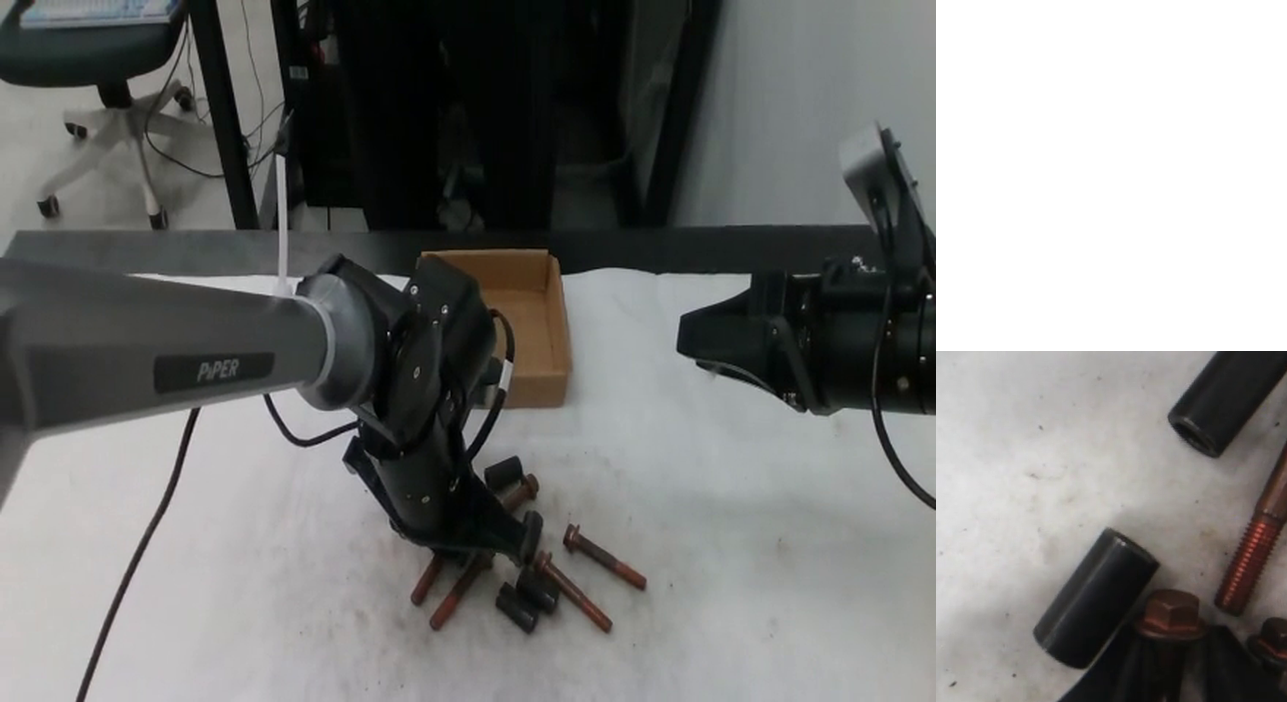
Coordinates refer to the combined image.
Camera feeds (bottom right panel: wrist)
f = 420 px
**Question:** the sleeve at (1096, 598), width
Roughly is fine.
**Answer:** Somewhere near 16 millimeters.

**Question:** How long do you think the sleeve at (1096, 598) is? Roughly is fine.
**Answer:** Roughly 33 millimeters at its longest.

**Question:** How far back from the lens is the sleeve at (1096, 598)? Roughly is fine.
**Answer:** I'd say 100 millimeters.

